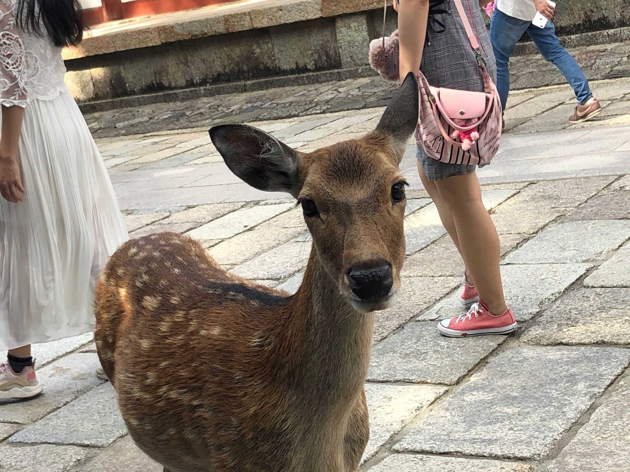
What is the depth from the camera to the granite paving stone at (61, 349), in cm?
518.4
